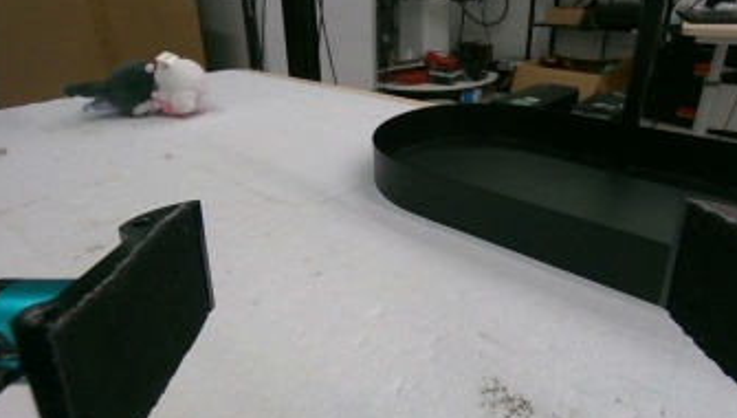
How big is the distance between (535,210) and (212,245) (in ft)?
0.557

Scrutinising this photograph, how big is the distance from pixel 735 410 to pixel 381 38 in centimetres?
316.0

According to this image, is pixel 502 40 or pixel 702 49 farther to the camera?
pixel 502 40

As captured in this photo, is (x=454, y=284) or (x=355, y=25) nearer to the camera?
(x=454, y=284)

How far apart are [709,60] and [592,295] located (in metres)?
2.485

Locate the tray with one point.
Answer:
[533, 190]

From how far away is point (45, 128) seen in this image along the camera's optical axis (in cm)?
48.2

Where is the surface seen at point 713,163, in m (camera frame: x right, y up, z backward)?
(0.221, 0.029, -0.296)

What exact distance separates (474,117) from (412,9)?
9.557 ft

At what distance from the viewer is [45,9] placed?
1669 millimetres

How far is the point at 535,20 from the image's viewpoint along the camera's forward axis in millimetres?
3104

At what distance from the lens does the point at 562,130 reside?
0.357m

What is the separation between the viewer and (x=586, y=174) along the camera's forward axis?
12.81 inches

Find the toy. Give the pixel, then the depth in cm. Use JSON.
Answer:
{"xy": [144, 86], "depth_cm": 49.6}

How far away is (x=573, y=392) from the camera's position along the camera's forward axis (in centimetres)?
16.2

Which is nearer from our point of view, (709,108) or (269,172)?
(269,172)

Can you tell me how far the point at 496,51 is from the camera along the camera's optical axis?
3.359 meters

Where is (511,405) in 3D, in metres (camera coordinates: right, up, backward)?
(0.048, -0.066, -0.159)

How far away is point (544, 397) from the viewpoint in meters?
0.162
